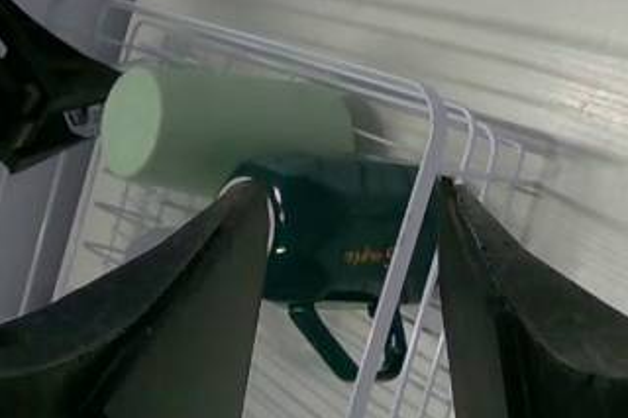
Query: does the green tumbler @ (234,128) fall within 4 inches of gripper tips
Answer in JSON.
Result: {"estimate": false}
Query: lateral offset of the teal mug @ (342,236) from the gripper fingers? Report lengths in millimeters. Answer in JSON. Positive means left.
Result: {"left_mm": 11}
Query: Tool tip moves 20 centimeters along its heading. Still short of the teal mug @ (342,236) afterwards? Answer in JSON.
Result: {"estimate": false}
